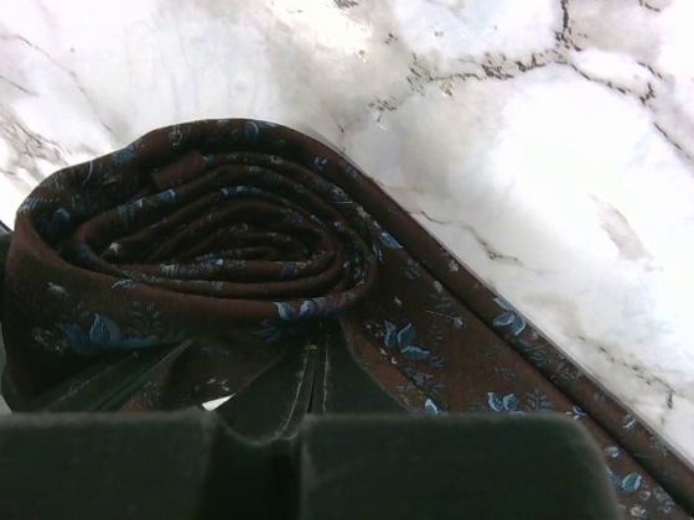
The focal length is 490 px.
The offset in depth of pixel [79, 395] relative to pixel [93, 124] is -4 inches.
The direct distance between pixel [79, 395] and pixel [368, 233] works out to 3 inches.
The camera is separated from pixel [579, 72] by 4 inches.
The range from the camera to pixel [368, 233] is 5 inches.
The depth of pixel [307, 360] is 4 inches.
